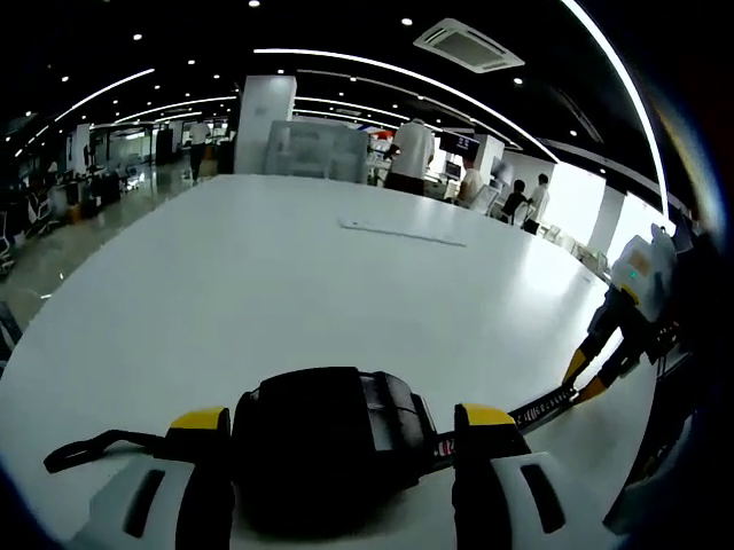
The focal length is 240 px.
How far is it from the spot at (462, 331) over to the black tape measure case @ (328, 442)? 8.4 inches.
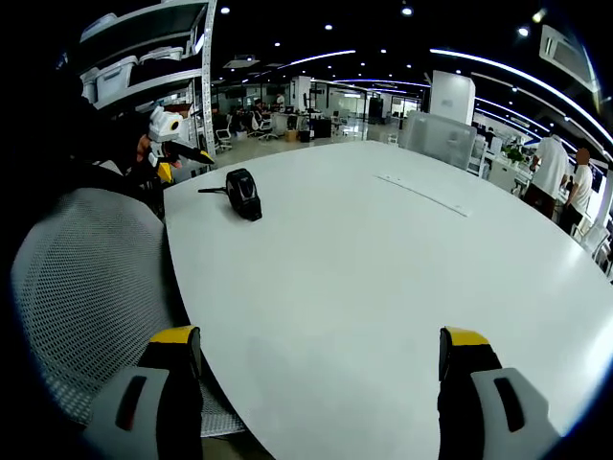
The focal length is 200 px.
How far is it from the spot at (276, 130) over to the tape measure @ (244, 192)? 206.9 inches.
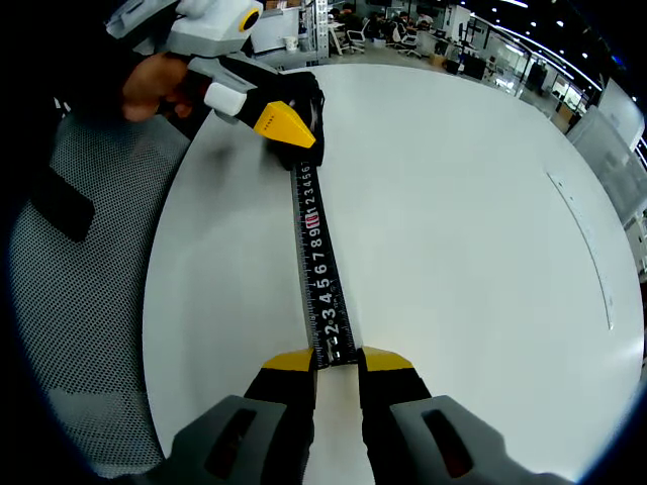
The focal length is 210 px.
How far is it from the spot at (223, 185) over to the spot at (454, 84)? 23.5 inches.
